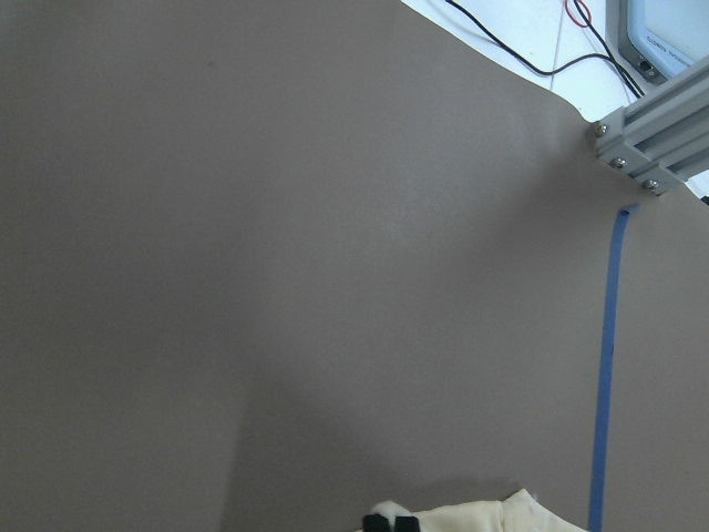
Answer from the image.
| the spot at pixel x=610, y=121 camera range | 0.360 meters |
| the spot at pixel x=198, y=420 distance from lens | 0.210 meters |
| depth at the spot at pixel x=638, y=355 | 0.329 meters |
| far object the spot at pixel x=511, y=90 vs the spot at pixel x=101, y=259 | the spot at pixel x=511, y=90 |
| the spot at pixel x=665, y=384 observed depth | 0.332 meters |
